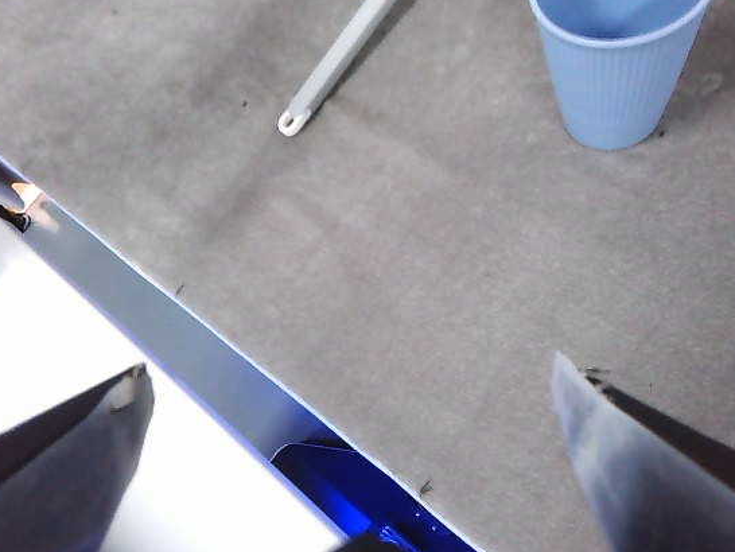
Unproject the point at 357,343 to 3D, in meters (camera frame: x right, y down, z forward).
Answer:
(-0.006, 0.042, 0.373)

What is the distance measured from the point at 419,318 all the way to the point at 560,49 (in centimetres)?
16.6

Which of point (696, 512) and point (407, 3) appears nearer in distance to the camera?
point (696, 512)

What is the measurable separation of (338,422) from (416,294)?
90 millimetres

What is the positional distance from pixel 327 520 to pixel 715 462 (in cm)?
30.3

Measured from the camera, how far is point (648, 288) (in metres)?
0.33

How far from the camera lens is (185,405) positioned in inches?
15.87

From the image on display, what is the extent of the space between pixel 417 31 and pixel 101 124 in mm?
276

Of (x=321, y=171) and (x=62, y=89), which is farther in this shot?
(x=62, y=89)

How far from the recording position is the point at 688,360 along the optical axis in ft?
1.03

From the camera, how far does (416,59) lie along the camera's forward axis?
43.6 centimetres

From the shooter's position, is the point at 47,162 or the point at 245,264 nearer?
the point at 245,264

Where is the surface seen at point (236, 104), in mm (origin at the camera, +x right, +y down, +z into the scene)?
(-103, -135, 474)

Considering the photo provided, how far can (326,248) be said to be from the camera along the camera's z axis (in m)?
0.40

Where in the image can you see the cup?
(623, 31)

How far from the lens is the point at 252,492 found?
1.228ft

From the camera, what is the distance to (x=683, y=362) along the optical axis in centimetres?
31.5

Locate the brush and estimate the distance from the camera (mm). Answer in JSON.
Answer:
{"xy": [350, 43], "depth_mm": 443}

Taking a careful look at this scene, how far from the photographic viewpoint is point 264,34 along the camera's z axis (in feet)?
1.61
